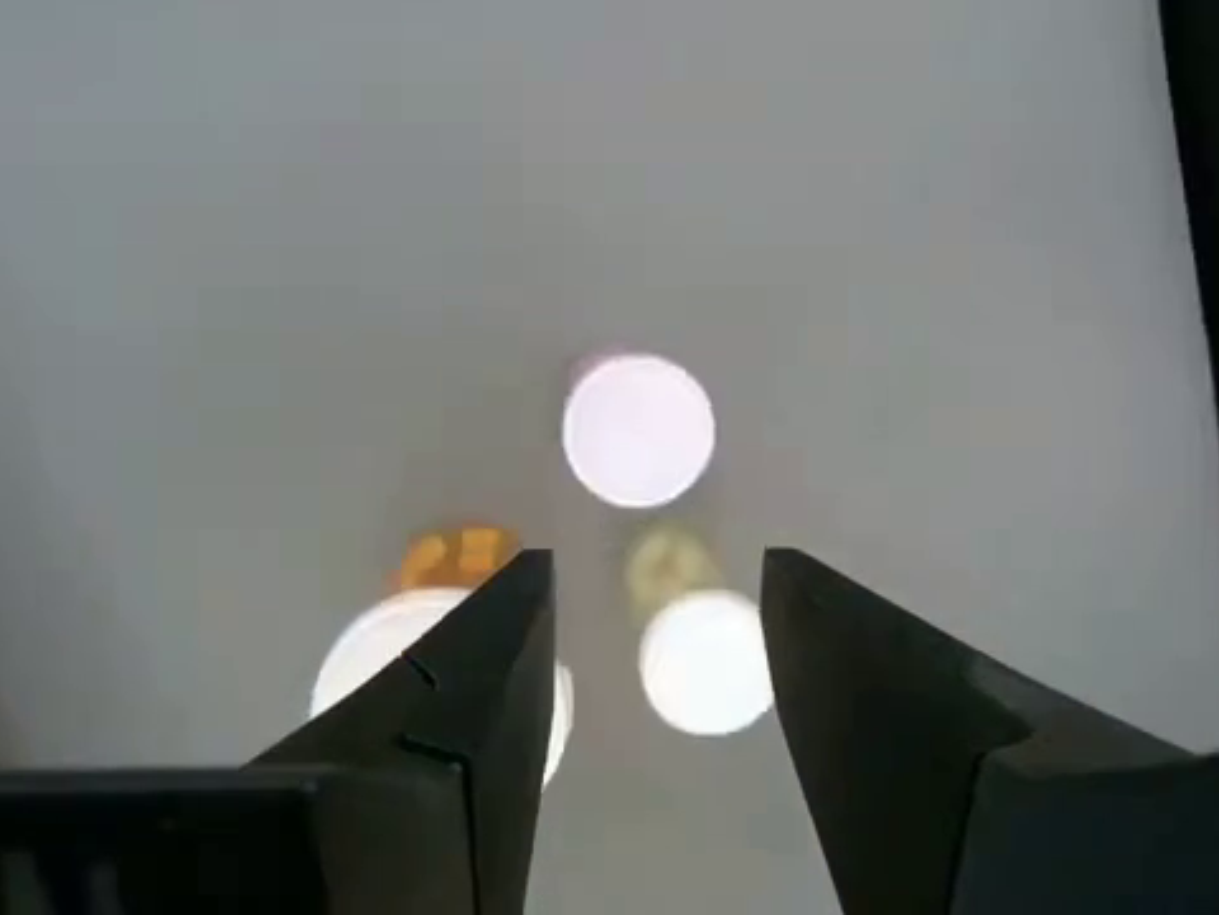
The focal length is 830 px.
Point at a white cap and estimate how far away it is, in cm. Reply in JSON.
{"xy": [641, 423], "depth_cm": 14.5}
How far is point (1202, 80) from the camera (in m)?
0.201
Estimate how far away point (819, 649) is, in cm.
8.5
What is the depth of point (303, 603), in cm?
20.7
